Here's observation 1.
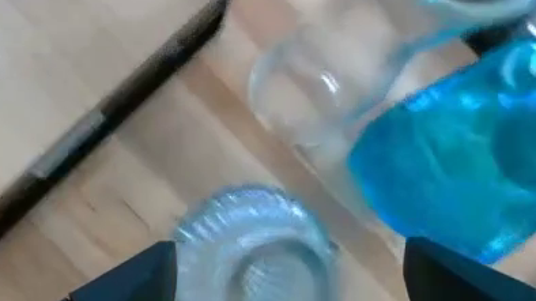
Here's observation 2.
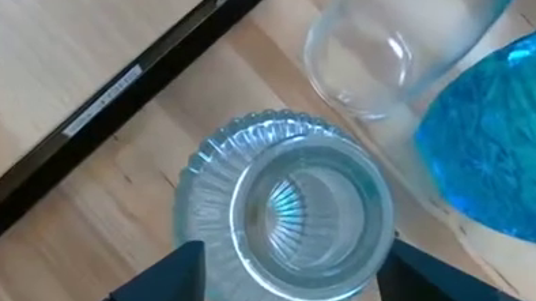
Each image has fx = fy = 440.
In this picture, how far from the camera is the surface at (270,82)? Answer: around 21.3 centimetres
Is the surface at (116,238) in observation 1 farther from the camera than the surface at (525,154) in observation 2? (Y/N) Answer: Y
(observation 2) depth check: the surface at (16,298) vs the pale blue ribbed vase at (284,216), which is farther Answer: the surface at (16,298)
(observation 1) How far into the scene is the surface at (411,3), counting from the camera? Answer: around 11.1 centimetres
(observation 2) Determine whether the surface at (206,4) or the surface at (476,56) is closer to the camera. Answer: the surface at (206,4)
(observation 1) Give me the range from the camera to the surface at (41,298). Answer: around 20.4 centimetres
